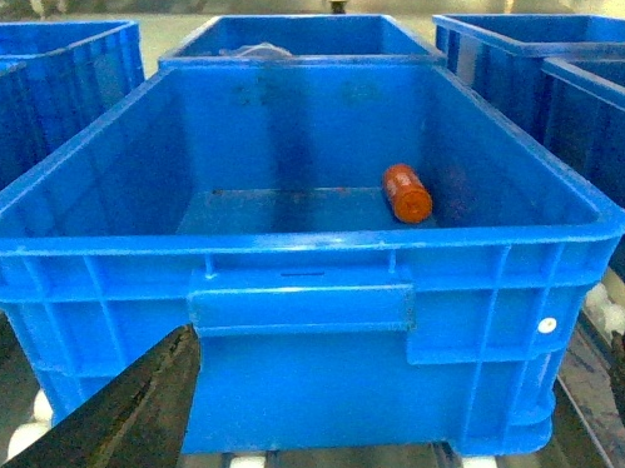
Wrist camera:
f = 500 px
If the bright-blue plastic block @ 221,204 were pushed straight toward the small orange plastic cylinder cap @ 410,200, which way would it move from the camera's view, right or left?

right

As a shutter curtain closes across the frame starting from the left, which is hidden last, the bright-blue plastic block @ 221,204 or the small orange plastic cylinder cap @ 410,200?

the small orange plastic cylinder cap

